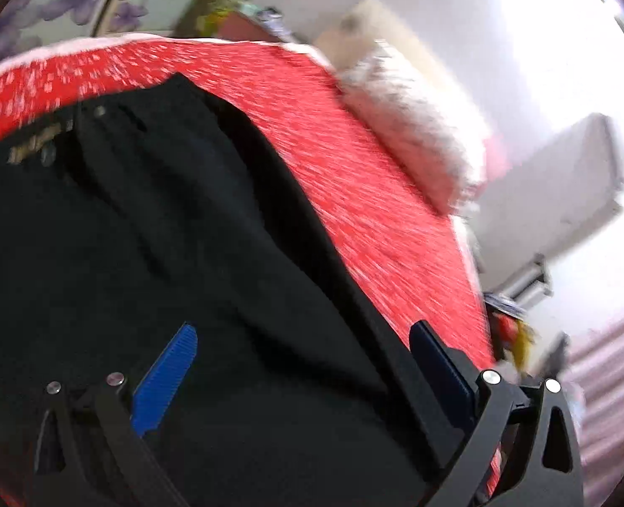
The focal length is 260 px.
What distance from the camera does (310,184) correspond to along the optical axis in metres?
0.391

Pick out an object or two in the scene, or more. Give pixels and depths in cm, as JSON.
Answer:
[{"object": "red flowered bedspread", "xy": [368, 179], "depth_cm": 61.1}, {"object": "frilly flowered pillow", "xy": [414, 133], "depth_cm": 84.9}]

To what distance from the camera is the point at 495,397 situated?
2.12 inches

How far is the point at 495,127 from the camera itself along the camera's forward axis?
129.1cm

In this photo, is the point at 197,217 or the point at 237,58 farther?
the point at 237,58

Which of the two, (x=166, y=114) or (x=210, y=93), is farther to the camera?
(x=210, y=93)

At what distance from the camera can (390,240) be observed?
20.24 inches

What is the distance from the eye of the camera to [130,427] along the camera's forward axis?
1.67 inches

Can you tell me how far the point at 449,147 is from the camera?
85.8 cm

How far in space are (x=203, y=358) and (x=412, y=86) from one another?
1119mm

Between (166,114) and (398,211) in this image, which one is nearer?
(166,114)

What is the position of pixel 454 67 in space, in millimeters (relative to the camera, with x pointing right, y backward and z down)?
(927, -1136, -1185)

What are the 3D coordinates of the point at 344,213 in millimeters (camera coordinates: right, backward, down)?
(55, -425, -67)

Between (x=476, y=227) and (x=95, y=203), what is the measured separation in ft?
7.223

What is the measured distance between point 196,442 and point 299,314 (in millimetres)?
128

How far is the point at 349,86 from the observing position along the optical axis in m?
0.861

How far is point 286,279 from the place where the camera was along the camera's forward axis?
0.214 m

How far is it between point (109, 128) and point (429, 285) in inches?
25.05
